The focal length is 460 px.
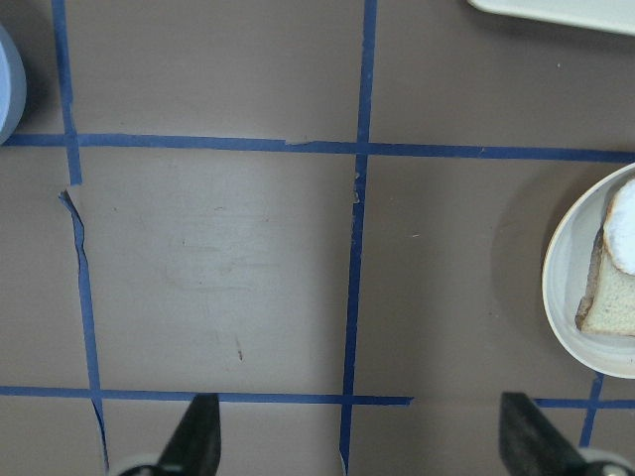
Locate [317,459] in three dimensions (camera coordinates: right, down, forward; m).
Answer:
(-0.003, 0.221, 0.462)

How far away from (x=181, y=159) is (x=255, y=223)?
0.082 meters

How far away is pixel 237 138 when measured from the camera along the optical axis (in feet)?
1.250

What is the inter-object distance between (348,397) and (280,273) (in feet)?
0.464

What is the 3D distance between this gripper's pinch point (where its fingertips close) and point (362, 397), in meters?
0.301

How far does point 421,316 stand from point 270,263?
5.78 inches

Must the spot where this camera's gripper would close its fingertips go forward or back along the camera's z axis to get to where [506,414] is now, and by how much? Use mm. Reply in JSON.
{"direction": "back", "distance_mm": 20}

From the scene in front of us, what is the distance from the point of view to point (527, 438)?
4.91 inches

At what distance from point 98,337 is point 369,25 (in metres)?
0.361

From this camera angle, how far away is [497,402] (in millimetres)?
448

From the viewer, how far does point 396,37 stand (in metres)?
0.363

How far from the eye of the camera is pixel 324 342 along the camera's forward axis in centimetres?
42.9

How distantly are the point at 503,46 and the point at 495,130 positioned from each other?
6.5cm

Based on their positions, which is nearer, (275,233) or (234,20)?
(234,20)

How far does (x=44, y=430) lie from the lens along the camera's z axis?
449 mm

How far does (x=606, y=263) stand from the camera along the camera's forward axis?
392 mm

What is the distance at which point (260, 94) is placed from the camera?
1.222 feet

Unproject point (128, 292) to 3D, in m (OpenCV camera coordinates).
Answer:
(-0.172, 0.047, 0.413)

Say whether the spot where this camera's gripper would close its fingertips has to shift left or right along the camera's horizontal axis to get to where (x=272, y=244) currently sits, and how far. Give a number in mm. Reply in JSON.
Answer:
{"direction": "left", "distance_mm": 54}

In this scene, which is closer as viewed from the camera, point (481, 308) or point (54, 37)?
point (54, 37)

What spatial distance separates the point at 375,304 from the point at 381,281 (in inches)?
0.92

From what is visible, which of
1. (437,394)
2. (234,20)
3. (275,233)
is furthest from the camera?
(437,394)

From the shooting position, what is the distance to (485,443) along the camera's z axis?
460 mm

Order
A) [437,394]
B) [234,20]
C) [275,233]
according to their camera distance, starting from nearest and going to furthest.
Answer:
[234,20] < [275,233] < [437,394]

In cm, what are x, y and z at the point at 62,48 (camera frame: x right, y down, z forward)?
(-20.3, -15.1, 36.1)

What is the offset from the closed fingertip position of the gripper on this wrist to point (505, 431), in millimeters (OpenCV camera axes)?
(44, 1, -20)

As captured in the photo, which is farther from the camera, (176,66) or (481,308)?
(481,308)
